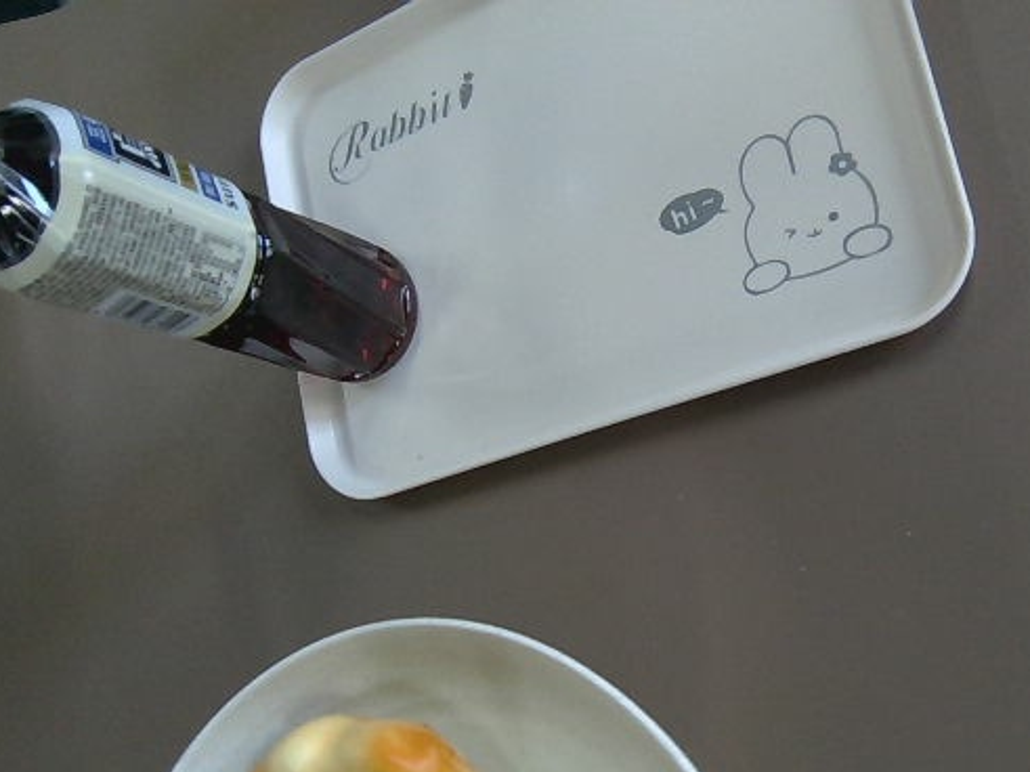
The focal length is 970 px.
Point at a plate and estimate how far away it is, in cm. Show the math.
Location: (647, 208)
Opposite edges: (392, 251), (934, 86)
Span in the image = √((934 - 392)² + (251 - 86)²) = 567 px
Physical span ≈ 24.8 cm
Distance = focal length × physical span / span in the image = 970 × 24.8 / 567 = 42.4 cm
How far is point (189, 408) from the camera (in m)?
0.499
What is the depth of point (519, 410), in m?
0.423
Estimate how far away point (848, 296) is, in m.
0.371
